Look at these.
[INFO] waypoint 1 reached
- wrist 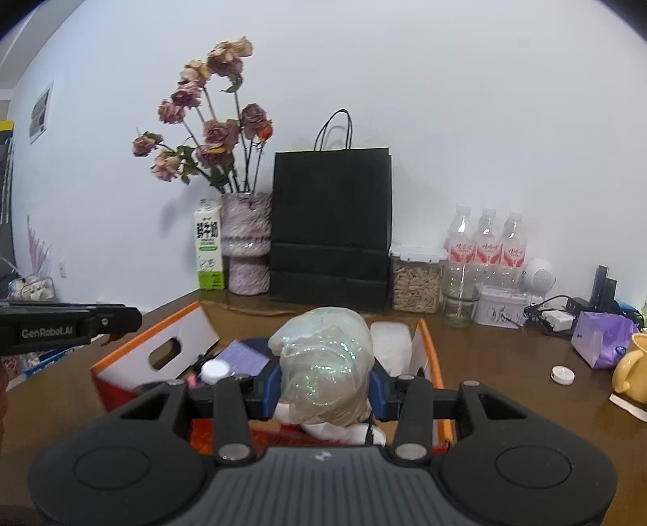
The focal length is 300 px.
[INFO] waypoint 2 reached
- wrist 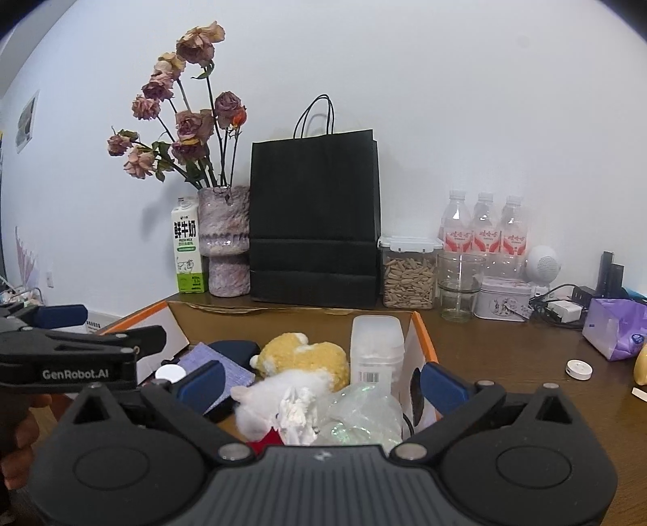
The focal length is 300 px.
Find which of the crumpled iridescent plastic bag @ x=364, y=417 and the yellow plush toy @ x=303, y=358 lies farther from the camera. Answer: the yellow plush toy
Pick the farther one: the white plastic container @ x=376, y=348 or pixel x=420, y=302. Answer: pixel x=420, y=302
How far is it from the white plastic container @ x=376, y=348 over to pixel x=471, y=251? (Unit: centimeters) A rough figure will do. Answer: about 41 centimetres
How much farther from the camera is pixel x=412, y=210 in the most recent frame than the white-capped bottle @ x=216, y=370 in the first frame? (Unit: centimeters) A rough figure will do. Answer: 31 centimetres
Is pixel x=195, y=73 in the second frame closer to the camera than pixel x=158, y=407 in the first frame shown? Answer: no
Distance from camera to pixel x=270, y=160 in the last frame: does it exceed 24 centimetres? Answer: yes
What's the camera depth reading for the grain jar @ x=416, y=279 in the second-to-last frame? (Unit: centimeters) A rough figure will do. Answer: about 59 centimetres
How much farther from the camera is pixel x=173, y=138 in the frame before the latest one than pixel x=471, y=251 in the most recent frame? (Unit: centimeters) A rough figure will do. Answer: 25 centimetres
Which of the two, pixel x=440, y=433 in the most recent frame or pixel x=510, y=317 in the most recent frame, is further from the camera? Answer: pixel x=510, y=317 in the most recent frame
